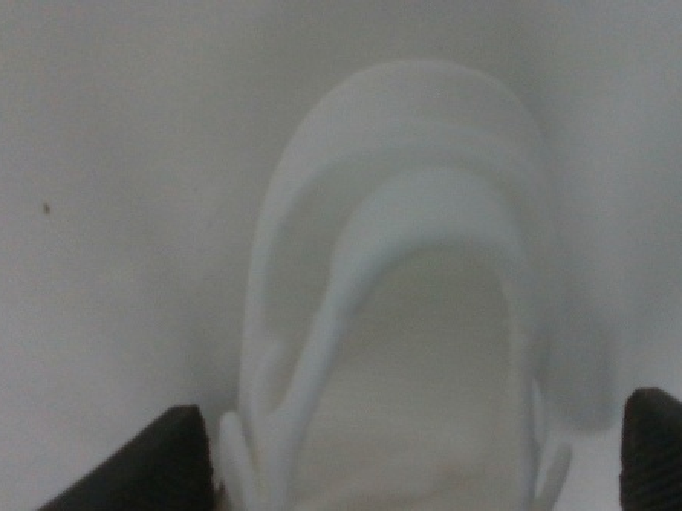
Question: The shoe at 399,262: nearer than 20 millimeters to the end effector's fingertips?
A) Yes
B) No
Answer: B

